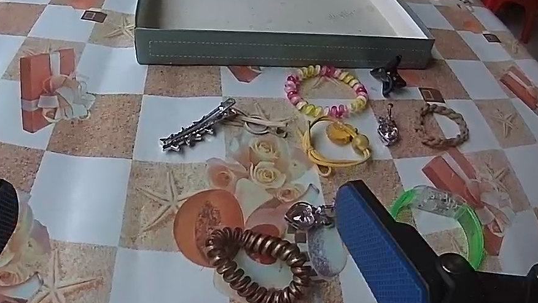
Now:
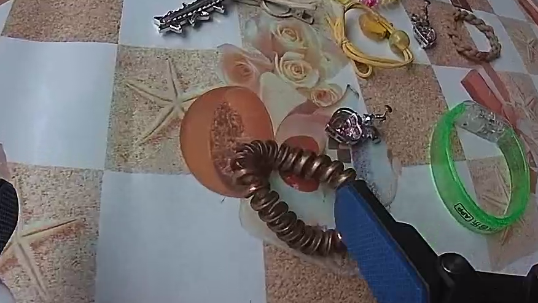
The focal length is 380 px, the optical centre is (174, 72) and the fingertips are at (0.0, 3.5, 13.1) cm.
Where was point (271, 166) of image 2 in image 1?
[237, 245]
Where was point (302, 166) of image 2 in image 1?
[260, 246]
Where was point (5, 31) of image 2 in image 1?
[49, 147]
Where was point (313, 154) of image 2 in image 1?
[269, 237]
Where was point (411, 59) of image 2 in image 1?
[370, 157]
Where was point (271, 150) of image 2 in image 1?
[236, 234]
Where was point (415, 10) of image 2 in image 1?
[382, 113]
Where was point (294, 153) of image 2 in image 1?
[254, 236]
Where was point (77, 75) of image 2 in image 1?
[101, 181]
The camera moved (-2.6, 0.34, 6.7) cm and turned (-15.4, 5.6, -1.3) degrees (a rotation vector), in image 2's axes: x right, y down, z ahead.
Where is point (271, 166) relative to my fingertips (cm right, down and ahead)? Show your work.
Same point in image 1: (237, 245)
Lens distortion: large, but it has little effect on this depth
Corrected for the turn = (237, 245) rotated by (15.4, -5.6, 1.3) degrees = (193, 132)
Parallax in x = 193 − 271 = -78 px
Pixels from centre = 193 − 174 = 19 px
Depth = (focal length × move right − pixels from centre × move ahead) ÷ parallax = (380 × (-2.6) − 19 × 6.7) ÷ (-78) = (-988 − 127.3) ÷ (-78) = -1115.3 ÷ (-78) = 14.3 cm
Right of the camera ≈ 3.8 cm
Down from the camera ≈ 3.7 cm
From the fingertips = (right, down, depth) − fingertips = (3.8, 3.7, 14.3) − (0.0, 3.5, 13.1) = (3.8, 0.2, 1.2) cm
Between the fingers? maybe
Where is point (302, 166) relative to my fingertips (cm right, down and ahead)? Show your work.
Same point in image 1: (260, 246)
Lens distortion: large, but it has little effect on this depth
Corrected for the turn = (260, 246) rotated by (15.4, -5.6, 1.3) degrees = (214, 133)
Parallax in x = 214 − 302 = -88 px
Pixels from centre = 214 − 174 = 40 px
Depth = (focal length × move right − pixels from centre × move ahead) ÷ parallax = (380 × (-2.6) − 40 × 6.7) ÷ (-88) = (-988 − 268) ÷ (-88) = -1256 ÷ (-88) = 14.3 cm
Right of the camera ≈ 5.1 cm
Down from the camera ≈ 3.8 cm
From the fingertips = (right, down, depth) − fingertips = (5.1, 3.8, 14.3) − (0.0, 3.5, 13.1) = (5.1, 0.3, 1.2) cm
Between the fingers? no
